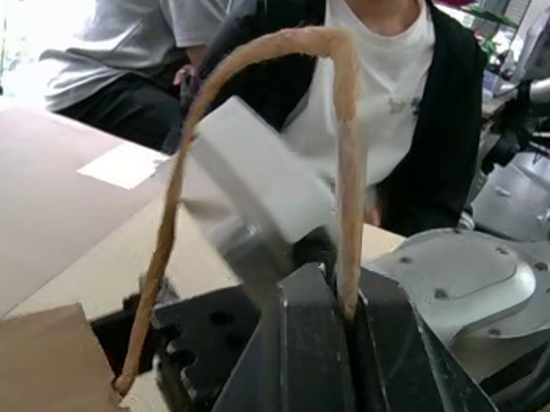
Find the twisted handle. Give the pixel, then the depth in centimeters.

(347, 143), 8.1 cm

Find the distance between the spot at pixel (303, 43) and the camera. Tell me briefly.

In camera coordinates, the spot at pixel (303, 43) has a depth of 9.2 cm.

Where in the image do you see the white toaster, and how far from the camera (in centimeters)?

This photo doesn't show any white toaster.

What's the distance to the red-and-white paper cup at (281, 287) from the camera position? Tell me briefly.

I can't tell, because I don't see any red-and-white paper cup.

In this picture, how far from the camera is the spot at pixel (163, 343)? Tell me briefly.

In camera coordinates, the spot at pixel (163, 343) has a depth of 16.5 cm.

